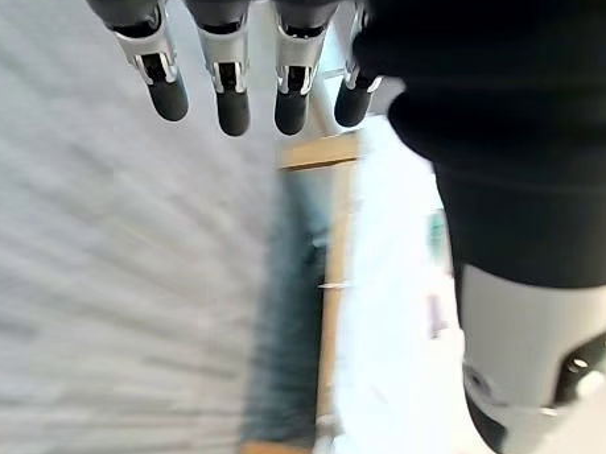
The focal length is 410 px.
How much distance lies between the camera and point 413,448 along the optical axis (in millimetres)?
1241

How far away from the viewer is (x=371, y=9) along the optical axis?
0.070m

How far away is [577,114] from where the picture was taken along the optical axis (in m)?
0.062

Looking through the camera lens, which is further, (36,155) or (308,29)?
(36,155)

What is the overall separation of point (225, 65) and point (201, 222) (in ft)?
3.620

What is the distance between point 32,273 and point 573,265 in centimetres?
83.2

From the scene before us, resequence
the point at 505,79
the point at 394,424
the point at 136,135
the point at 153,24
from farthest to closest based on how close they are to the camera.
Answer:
1. the point at 394,424
2. the point at 136,135
3. the point at 153,24
4. the point at 505,79

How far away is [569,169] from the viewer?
67 millimetres

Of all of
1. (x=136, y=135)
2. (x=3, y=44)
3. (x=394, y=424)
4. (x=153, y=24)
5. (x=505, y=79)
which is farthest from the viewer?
(x=394, y=424)

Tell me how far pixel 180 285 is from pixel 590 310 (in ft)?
3.583

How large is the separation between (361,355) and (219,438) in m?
0.506

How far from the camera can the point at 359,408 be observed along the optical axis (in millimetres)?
1300

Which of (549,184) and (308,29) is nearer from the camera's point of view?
(549,184)

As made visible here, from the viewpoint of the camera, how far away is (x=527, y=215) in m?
0.080

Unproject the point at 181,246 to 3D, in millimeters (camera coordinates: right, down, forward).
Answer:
(-332, 51, 1117)

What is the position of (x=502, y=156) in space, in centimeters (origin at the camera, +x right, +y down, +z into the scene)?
(3.4, -1.2, 7.1)

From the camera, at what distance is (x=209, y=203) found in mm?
1251

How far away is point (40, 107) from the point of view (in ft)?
2.447

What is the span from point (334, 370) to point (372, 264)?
0.380 meters

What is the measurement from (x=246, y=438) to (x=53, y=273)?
958 millimetres

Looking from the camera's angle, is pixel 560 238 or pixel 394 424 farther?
pixel 394 424

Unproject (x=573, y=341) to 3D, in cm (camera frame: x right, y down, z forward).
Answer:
(6.9, 2.9, 10.8)

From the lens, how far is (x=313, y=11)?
10.5 centimetres
